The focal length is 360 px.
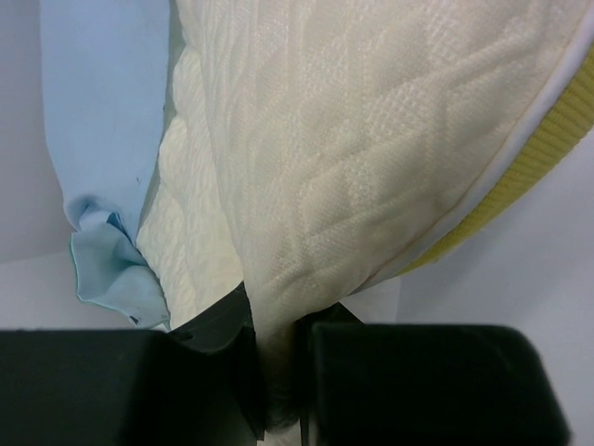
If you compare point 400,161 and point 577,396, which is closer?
point 400,161

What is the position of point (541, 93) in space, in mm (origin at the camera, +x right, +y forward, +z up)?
(46, 69, 25)

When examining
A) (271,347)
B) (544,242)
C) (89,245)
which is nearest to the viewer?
(271,347)

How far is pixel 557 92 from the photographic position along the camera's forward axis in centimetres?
6.9

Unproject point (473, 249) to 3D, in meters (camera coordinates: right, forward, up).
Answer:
(0.126, 0.265, -0.015)

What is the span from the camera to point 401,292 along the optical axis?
0.990ft

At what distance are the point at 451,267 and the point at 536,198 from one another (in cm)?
7.4

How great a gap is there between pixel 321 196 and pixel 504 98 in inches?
1.55

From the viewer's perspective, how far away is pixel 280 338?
3.37 inches

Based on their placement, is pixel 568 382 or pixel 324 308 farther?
pixel 568 382

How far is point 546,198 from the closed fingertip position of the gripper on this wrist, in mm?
190

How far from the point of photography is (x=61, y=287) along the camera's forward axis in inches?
25.02

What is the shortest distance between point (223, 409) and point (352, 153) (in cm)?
5.3

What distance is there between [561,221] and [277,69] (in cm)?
23.2

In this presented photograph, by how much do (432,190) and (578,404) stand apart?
262 millimetres

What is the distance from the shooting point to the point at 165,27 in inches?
11.37

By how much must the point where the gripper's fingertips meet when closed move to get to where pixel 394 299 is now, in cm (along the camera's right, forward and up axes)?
(8.4, 15.3, -4.3)

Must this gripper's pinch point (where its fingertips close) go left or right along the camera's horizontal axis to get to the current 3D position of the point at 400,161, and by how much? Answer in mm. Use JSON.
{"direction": "right", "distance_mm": 26}

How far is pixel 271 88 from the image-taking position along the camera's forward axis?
0.277 feet

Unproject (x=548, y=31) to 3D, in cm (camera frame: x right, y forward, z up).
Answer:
(4.4, 6.5, 3.5)

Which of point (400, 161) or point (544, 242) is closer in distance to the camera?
point (400, 161)

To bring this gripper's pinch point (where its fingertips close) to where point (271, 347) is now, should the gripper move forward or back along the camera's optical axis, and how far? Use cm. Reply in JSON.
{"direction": "back", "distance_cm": 6.3}

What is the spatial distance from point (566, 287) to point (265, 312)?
238 mm

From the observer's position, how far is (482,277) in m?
0.266

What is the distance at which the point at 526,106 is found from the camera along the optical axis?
0.070 metres

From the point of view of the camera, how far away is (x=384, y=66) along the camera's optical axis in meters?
0.069

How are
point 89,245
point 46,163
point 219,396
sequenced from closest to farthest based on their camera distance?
1. point 219,396
2. point 89,245
3. point 46,163
